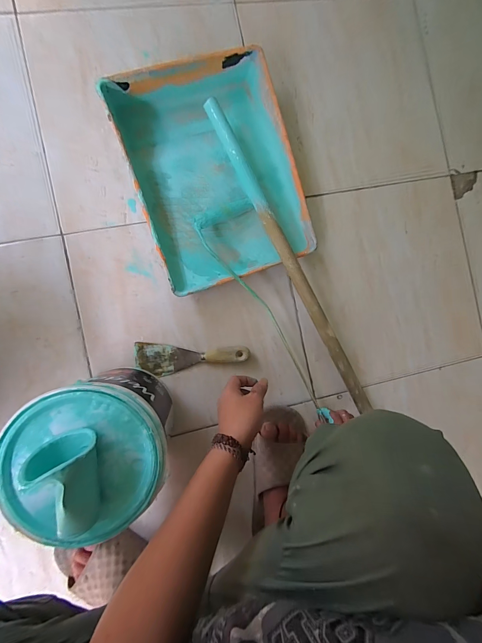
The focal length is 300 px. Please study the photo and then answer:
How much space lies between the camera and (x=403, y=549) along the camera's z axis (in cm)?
19.1

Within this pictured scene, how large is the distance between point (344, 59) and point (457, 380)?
27.46 inches

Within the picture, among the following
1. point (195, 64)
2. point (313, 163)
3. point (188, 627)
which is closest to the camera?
point (188, 627)

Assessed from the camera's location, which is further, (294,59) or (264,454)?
(294,59)

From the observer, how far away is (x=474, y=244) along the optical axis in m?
0.632

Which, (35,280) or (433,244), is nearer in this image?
(35,280)

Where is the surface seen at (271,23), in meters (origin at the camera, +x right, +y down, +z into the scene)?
(0.061, -0.589, 0.584)

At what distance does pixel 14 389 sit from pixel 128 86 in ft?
1.762

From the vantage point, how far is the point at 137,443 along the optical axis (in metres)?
0.351

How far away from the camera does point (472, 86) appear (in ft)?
2.070

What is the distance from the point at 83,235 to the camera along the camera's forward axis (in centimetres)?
53.0

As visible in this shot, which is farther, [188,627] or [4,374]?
[4,374]

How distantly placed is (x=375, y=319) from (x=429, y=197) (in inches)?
11.13

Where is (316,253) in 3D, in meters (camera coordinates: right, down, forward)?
(0.150, -0.136, 0.586)

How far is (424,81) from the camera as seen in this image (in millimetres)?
619

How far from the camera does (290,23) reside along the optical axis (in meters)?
0.585

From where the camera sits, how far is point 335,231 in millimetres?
585

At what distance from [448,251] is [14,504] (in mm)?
820

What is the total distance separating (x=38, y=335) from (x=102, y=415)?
0.256m

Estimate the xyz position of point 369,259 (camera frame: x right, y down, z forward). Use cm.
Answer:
(25.6, -12.5, 59.0)

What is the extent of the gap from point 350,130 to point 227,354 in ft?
1.661

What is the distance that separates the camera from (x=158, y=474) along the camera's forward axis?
351mm

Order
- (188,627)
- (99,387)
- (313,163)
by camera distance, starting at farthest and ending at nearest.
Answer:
(313,163), (99,387), (188,627)
